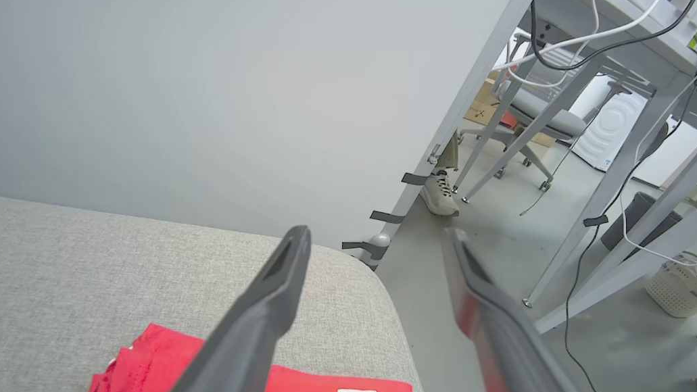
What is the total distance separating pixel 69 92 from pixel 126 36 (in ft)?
0.384

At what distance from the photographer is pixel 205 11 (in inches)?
15.91

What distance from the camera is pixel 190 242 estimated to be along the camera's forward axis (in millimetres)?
339

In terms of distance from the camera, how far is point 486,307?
0.246 ft

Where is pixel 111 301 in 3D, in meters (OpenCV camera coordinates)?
(-0.181, 0.081, 0.253)

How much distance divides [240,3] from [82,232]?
0.998 ft

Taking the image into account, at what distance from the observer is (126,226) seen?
328 millimetres

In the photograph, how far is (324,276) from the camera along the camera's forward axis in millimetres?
372

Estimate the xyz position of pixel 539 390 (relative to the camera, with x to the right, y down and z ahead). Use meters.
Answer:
(0.034, 0.035, 0.056)

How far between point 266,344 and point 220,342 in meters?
0.011

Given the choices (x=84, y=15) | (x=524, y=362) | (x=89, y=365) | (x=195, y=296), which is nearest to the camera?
(x=524, y=362)

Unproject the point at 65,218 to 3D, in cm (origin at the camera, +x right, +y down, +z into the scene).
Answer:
(-26.1, 2.1, 30.9)

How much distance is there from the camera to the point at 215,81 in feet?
1.486

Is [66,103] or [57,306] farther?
[66,103]

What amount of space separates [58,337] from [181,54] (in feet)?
1.132

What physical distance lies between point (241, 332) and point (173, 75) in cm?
46.5

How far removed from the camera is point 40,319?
222 mm

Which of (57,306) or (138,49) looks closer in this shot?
(57,306)

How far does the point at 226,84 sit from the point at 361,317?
1.145 ft

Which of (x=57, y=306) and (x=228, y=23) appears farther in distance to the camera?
(x=228, y=23)

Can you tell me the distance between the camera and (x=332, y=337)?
0.306 meters

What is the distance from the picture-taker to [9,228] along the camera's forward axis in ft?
0.904

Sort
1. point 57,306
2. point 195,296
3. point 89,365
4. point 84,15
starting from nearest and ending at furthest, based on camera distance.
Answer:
point 89,365 → point 57,306 → point 195,296 → point 84,15
